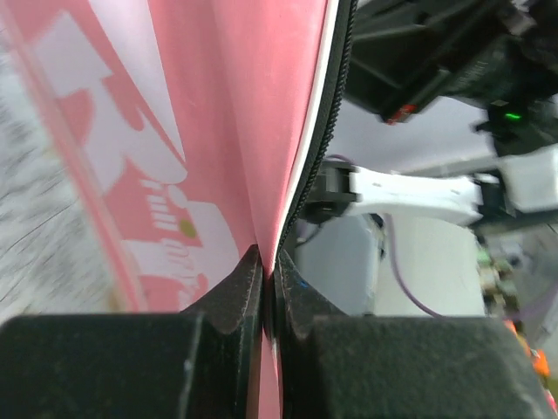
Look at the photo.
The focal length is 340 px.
* **the spot at (x=364, y=271) camera distance (mm):** 925
* **the spot at (x=263, y=37) distance to camera (mm):** 129
* **the spot at (x=49, y=295) range from camera (mm):** 284
* **viewer distance to the spot at (x=16, y=113) (mm):** 283
* **the spot at (x=16, y=113) → the spot at (x=49, y=295) length (mm):** 155
* **the spot at (x=372, y=21) depth (mm):** 199
* **depth of the spot at (x=337, y=227) (mm):** 821
* **range the spot at (x=372, y=21) to the spot at (x=380, y=106) (mm):** 59
